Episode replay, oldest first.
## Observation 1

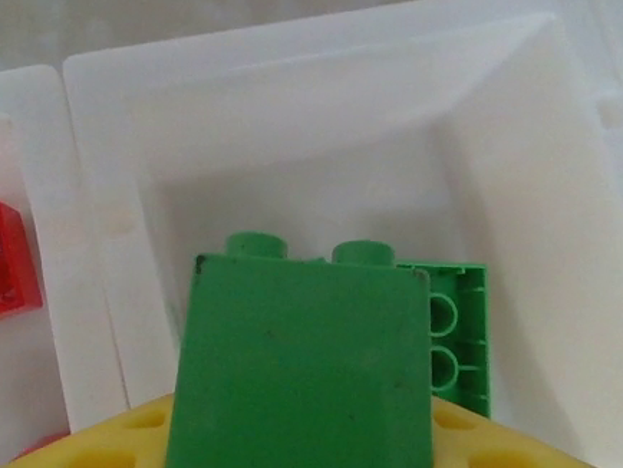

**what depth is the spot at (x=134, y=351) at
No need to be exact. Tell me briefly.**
The depth is 0.11 m.

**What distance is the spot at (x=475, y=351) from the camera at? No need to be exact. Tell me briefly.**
Approximately 0.17 m.

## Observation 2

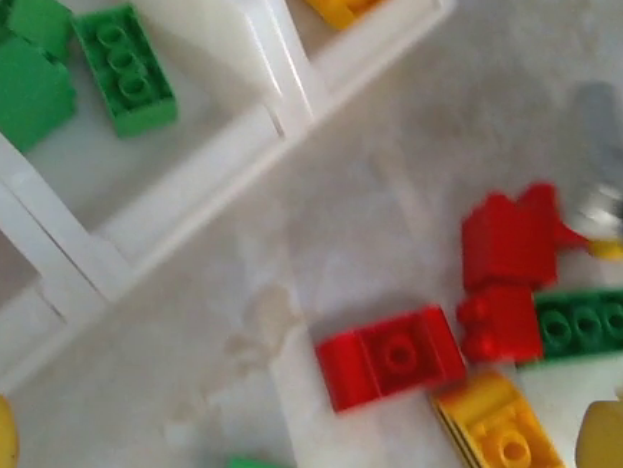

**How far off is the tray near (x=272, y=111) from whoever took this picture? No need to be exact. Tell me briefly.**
I'd say 0.25 m.

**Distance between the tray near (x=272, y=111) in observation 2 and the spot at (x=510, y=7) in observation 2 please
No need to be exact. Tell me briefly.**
About 0.20 m apart.

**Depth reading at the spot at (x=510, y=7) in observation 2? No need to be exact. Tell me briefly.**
Estimated at 0.36 m.

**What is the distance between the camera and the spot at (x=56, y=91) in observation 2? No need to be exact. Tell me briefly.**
I'd say 0.26 m.

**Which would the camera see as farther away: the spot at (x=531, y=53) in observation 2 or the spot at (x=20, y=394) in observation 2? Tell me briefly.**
The spot at (x=531, y=53) in observation 2, it's more distant.

